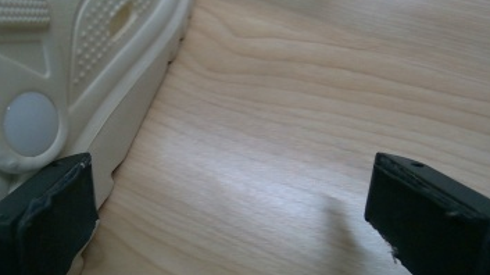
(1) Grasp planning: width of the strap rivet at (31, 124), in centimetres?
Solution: Something like 1.3 cm.
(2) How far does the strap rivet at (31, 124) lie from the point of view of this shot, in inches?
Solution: The strap rivet at (31, 124) sits about 2.6 in away.
